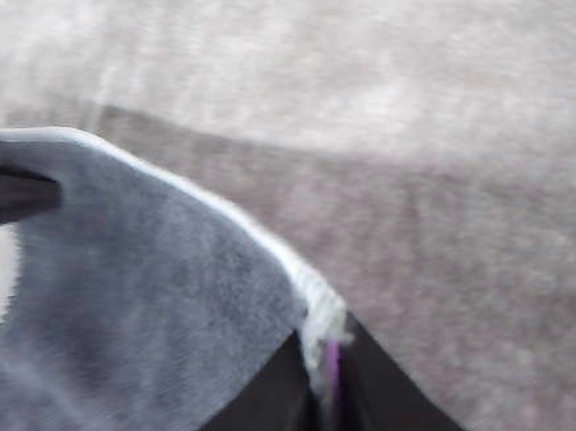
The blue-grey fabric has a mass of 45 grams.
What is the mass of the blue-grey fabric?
The mass of the blue-grey fabric is 45 grams.
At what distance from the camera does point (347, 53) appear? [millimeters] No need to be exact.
around 182 millimeters
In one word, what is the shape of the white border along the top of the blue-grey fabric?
Curved
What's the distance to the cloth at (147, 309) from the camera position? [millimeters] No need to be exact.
around 224 millimeters
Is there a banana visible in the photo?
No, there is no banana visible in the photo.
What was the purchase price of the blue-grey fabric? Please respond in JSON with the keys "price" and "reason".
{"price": null, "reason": "The purchase price cannot be determined from the photo."}
